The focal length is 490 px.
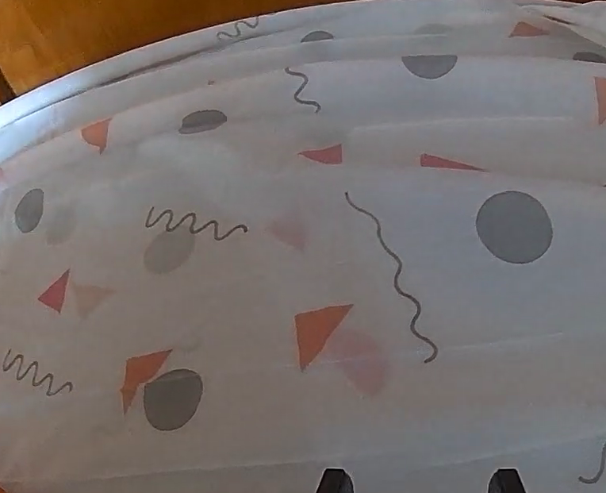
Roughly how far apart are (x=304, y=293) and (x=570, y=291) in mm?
114

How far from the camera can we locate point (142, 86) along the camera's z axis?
34.7 centimetres

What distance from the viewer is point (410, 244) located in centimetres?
20.9

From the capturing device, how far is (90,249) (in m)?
0.276

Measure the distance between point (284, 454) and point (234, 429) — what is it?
0.079 feet

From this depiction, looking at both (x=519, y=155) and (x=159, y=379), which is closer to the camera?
(x=159, y=379)

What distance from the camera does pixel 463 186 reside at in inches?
7.43

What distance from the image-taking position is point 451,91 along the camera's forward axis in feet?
0.816

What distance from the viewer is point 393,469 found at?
158mm

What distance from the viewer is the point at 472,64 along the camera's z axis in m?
0.245

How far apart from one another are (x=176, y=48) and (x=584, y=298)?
0.344m

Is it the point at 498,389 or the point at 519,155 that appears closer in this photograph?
the point at 498,389

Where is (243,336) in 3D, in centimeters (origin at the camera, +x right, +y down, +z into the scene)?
(-2.6, 3.8, 21.0)

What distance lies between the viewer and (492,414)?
0.529ft

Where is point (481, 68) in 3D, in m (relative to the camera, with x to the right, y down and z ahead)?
(0.090, -0.102, 0.244)

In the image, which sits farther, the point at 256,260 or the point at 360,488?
the point at 256,260

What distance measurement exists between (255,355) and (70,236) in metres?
0.166

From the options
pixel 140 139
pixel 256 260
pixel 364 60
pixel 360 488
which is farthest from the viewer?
pixel 140 139

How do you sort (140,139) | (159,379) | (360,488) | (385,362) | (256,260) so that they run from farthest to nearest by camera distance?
(140,139) → (256,260) → (159,379) → (385,362) → (360,488)

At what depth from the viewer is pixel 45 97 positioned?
38.7cm

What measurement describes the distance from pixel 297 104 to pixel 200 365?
0.152 meters

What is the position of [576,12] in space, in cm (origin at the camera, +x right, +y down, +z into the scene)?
(17.9, -18.1, 28.4)

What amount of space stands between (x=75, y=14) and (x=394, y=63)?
0.941 feet
